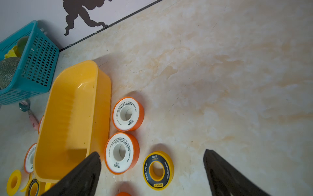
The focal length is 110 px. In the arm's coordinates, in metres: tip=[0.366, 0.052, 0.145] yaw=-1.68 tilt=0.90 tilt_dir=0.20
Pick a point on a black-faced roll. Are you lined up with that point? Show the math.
Black-faced roll: at (158, 170)
Spot straight below the gripper: (178, 149)
Gap right in the picture ≈ -0.040 m
Gap up in the picture ≈ -0.035 m
Picture right, in the arm's axes = (cos(yaw), sin(yaw)) = (cos(-1.68), sin(-1.68)) = (-0.109, -0.994)
Picture up, in the arm's axes = (-sin(yaw), cos(yaw)) = (0.994, -0.109)
Move = gap right · picture right + gap up · picture up = -0.040 · (-0.109, -0.994) + (-0.035) · (0.994, -0.109) = (-0.030, 0.044) m
Goal = tip + move = (0.366, 0.052) + (-0.030, 0.044) = (0.336, 0.096) m
Distance to move = √((-0.030)² + 0.044²) = 0.053 m
Lined up (within 0.02 m)? 0.053 ≥ 0.02, so no
